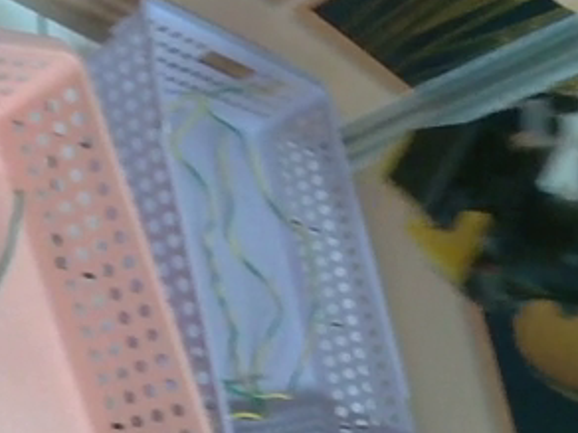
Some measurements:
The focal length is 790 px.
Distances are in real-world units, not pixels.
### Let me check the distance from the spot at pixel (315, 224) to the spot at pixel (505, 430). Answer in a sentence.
The distance of the spot at pixel (315, 224) from the spot at pixel (505, 430) is about 27.5cm.

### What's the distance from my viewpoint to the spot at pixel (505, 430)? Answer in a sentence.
The photo places the spot at pixel (505, 430) at a depth of 77.0cm.

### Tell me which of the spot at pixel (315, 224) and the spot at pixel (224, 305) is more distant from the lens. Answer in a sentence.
When the spot at pixel (315, 224) and the spot at pixel (224, 305) are compared by camera distance, the farther is the spot at pixel (315, 224).

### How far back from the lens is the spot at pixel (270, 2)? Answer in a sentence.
Seen from the camera, the spot at pixel (270, 2) lies at a depth of 67.1cm.

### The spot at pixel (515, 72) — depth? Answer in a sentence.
The spot at pixel (515, 72) has a depth from the camera of 82.2cm.

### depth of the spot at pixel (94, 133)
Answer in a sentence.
The spot at pixel (94, 133) sits 44.7cm from the camera.

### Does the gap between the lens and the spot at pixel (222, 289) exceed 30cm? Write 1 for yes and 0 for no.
1

